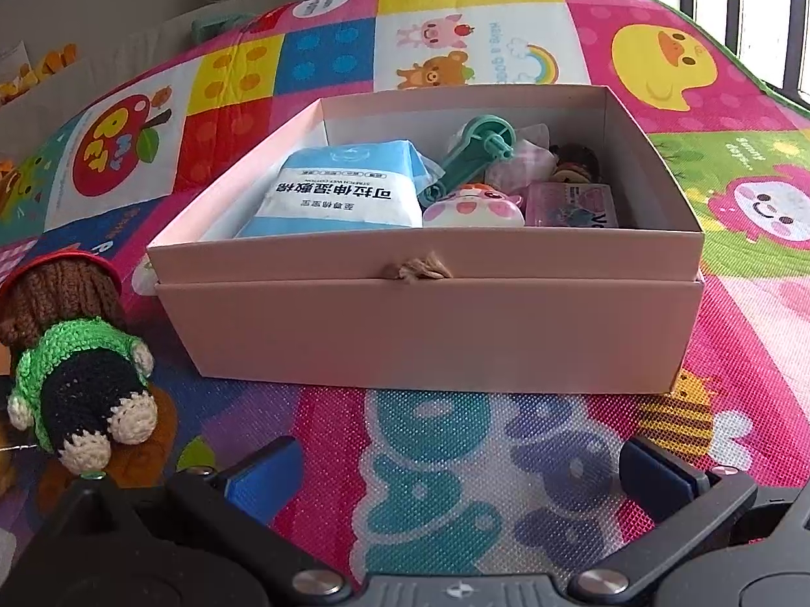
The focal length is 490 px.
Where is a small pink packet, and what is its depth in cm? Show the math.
Position in the image: (574, 206)
Endpoints: (525, 204), (614, 205)
Size in the image = √((614 − 525)² + (205 − 204)²) = 89 px
Real size ≈ 4.5 cm
Depth = focal length × real size / size in the image = 490 × 4.5 / 89 = 24.8 cm
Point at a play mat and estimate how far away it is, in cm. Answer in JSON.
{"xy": [778, 342], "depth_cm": 18.5}
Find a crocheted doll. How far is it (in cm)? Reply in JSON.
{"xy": [74, 355], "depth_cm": 15.4}
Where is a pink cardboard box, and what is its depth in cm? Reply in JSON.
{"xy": [428, 329], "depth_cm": 15.9}
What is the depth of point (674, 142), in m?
0.35
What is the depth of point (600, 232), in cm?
13.1
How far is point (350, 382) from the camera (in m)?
0.18
